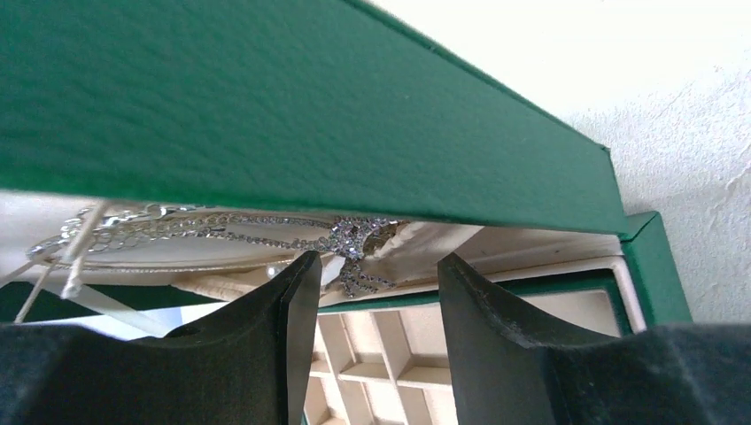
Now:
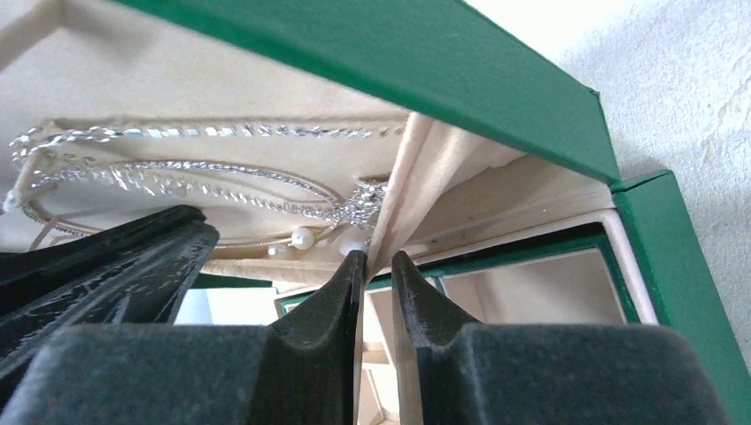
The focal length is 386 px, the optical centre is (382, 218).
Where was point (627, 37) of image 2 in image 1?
[651, 104]
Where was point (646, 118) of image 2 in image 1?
[661, 180]
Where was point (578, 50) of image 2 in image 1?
[603, 108]
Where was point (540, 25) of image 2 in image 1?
[567, 76]
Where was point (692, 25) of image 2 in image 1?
[714, 103]
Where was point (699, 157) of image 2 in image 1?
[707, 223]
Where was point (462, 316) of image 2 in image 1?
on the gripper
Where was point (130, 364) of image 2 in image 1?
on the gripper
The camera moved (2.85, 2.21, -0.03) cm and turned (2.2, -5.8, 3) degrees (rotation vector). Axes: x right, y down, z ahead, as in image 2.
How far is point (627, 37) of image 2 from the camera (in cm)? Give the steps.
Same point in image 1: (651, 104)
Lens distortion: small
With the camera's turn undone = (651, 104) rotated by (-2.2, 5.8, -3) degrees = (703, 96)
Shift in x = 703 − 627 = 76 px
Pixels from centre = 703 − 382 = 321 px
Depth = (focal length × move right − pixels from centre × move ahead) ÷ shift = (386 × 2.85 − 321 × (-0.03)) ÷ 76 = (1100.1 − (-9.63)) ÷ 76 = 1109.73 ÷ 76 = 14.6 cm
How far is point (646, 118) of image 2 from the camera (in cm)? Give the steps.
Same point in image 1: (661, 180)
Lens distortion: small
With the camera's turn undone = (661, 180) rotated by (-2.2, 5.8, -3) degrees = (722, 176)
Shift in x = 722 − 646 = 76 px
Pixels from centre = 722 − 382 = 340 px
Depth = (focal length × move right − pixels from centre × move ahead) ÷ shift = (386 × 2.85 − 340 × (-0.03)) ÷ 76 = (1100.1 − (-10.2)) ÷ 76 = 1110.3 ÷ 76 = 14.6 cm
